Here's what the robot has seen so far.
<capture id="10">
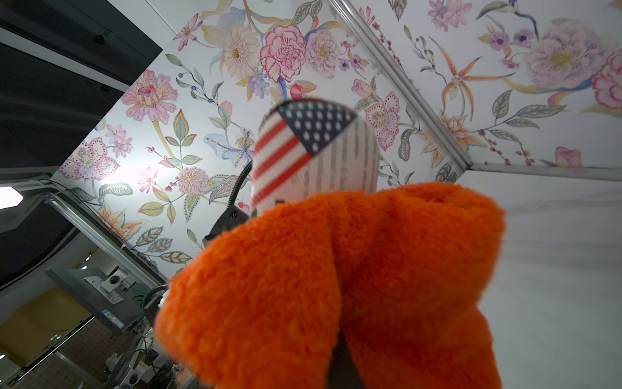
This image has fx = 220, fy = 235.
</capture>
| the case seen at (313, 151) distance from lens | 8.6 centimeters |
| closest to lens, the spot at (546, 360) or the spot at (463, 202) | The spot at (463, 202) |
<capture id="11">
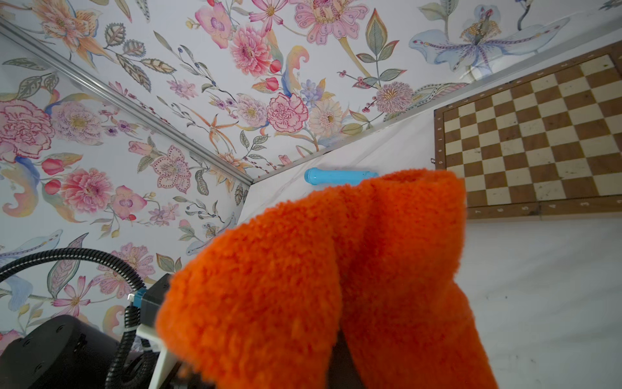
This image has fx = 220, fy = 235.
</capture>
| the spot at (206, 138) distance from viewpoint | 87.4 centimeters |
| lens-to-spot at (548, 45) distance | 39.6 centimeters |
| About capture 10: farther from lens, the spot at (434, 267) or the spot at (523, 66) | The spot at (523, 66) |
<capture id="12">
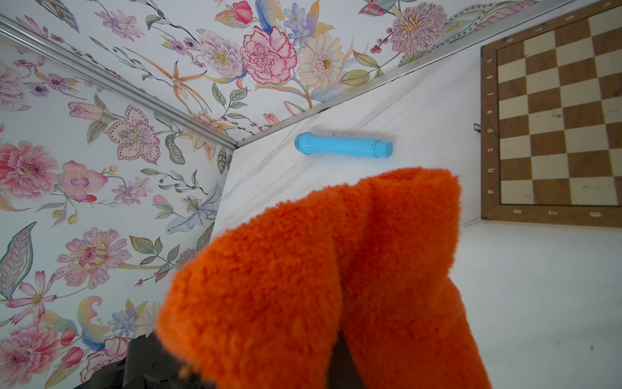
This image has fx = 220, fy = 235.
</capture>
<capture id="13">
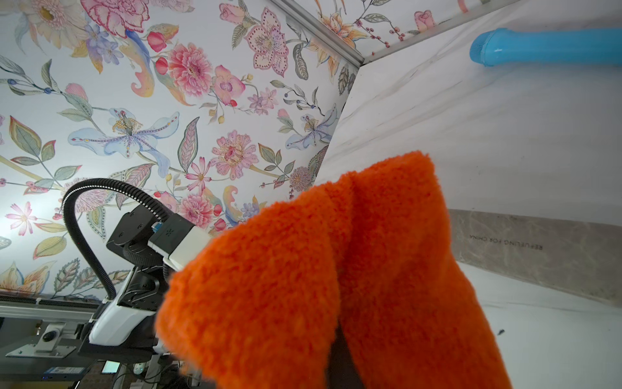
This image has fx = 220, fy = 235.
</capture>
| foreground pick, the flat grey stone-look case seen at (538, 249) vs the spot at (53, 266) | The flat grey stone-look case seen at (538, 249) |
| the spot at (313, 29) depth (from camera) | 71.4 centimeters |
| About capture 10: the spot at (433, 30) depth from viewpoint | 53.5 centimeters |
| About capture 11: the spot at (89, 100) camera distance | 72.1 centimeters |
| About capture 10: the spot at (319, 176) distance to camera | 8.7 centimeters |
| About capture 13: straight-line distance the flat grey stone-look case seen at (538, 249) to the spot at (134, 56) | 87.9 centimeters |
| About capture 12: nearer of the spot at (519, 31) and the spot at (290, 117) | The spot at (519, 31) |
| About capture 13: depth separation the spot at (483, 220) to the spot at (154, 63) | 32.2 centimeters |
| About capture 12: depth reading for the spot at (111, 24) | 49.6 centimeters |
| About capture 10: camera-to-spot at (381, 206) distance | 7.4 centimeters |
